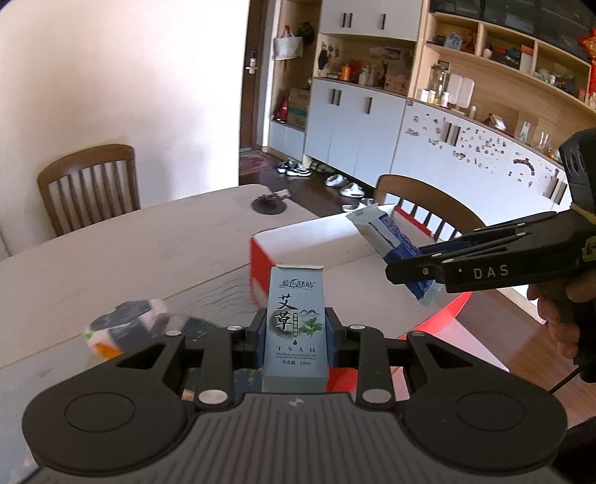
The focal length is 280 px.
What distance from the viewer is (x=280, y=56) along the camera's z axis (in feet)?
7.867

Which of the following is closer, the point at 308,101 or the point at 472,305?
the point at 472,305

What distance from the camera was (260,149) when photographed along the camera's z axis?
10.209 feet

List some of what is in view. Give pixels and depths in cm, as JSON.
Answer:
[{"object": "light blue herbal oil carton", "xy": [294, 328], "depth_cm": 12.5}]

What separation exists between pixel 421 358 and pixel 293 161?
2.771 meters

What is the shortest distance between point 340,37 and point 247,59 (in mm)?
1032

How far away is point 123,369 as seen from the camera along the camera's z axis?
2.48 inches

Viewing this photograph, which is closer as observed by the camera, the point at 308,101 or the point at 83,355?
the point at 83,355

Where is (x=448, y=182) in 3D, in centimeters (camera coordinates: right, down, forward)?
(104.0, -45.2, 165.4)

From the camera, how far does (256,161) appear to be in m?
2.854

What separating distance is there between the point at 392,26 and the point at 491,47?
0.731 m

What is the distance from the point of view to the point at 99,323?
26.4 cm

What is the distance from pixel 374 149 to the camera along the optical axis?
2.036 metres

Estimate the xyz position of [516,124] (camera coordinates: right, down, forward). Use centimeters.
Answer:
(149.2, -84.3, 129.8)

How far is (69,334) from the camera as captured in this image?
0.293 metres

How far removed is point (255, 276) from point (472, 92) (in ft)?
6.816

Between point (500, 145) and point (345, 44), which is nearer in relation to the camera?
point (500, 145)

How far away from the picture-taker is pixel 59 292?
13.58 inches
